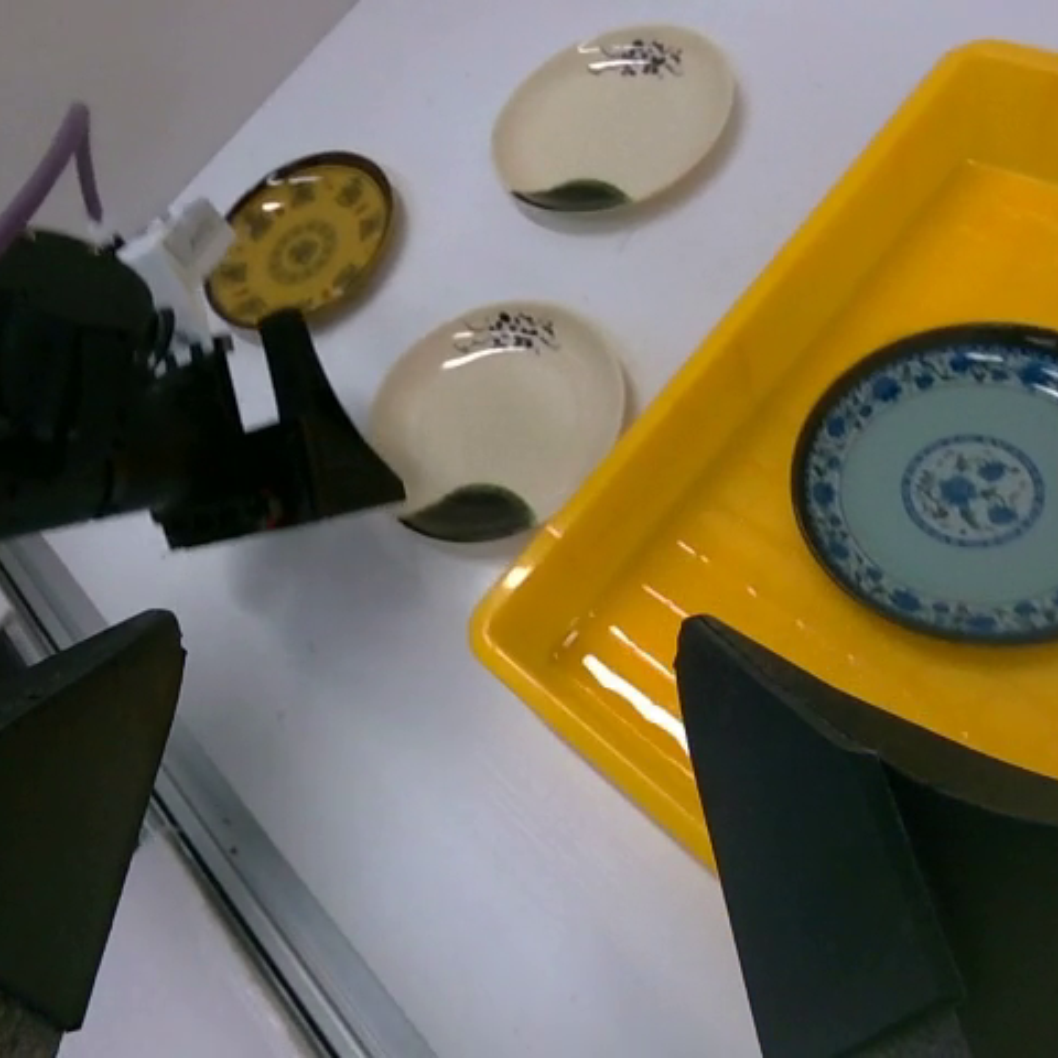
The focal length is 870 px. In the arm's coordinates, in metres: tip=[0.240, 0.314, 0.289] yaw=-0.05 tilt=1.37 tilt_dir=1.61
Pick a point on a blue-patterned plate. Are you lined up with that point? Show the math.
Blue-patterned plate: pixel (970, 468)
Going straight down, the gripper lands at: (665, 817)
Gap right in the image ≈ 0.140 m
Gap up in the image ≈ 0.145 m
Image right, in the arm's axes = (cos(yaw), sin(yaw)) = (cos(-0.05), sin(-0.05)) = (0.999, -0.050)
Image up, in the arm's axes = (-sin(yaw), cos(yaw)) = (0.050, 0.999)
Move = gap right * image right + gap up * image up = 0.140 * (0.999, -0.050) + 0.145 * (0.050, 0.999) = (0.147, 0.138) m
Goal = tip + move = (0.240, 0.314) + (0.147, 0.138) = (0.387, 0.452) m
Length of the move = sqrt(0.147^2 + 0.138^2) = 0.202 m
Lined up (within 0.02 m)? 0.202 >= 0.02, so no
